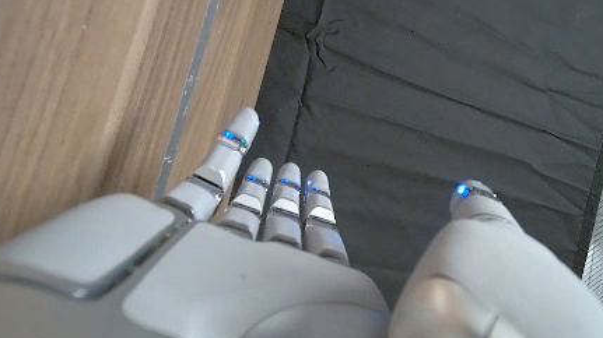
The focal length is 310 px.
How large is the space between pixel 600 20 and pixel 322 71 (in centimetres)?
71.1

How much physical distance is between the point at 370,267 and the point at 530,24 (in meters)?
0.66

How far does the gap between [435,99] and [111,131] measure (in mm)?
633

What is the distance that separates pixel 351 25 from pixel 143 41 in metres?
0.53

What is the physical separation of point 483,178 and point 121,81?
710mm

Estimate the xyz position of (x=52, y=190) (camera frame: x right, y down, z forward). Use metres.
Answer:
(-0.114, 0.009, 0.161)

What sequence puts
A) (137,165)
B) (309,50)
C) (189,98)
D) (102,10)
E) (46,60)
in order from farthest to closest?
(309,50)
(189,98)
(137,165)
(102,10)
(46,60)

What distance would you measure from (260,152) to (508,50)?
0.61 meters

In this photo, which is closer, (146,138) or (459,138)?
(146,138)

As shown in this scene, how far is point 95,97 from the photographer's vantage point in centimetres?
17.2

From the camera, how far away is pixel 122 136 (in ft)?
0.66

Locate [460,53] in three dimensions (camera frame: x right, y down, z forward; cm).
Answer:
(36.8, -24.5, 66.6)

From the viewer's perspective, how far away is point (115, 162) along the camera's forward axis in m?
0.20

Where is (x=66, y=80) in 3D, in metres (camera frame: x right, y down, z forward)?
(-0.101, -0.036, 0.151)

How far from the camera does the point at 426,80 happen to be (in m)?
0.66

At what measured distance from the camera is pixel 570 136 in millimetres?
674

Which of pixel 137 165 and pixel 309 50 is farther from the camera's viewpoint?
pixel 309 50

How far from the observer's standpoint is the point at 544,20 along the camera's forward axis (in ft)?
2.21

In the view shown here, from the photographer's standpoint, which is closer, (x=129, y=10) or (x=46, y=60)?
(x=46, y=60)

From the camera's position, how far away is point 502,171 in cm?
66.9

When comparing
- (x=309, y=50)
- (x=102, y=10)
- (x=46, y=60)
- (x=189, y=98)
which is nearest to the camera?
(x=46, y=60)

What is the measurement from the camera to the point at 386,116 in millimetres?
646

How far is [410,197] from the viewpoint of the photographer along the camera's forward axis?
25.71 inches
